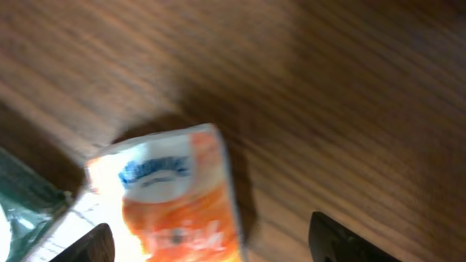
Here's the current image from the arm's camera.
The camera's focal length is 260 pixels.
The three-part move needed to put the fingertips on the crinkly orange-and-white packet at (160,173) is seventeen millimetres to the left, eighteen millimetres up and eighteen millimetres forward.
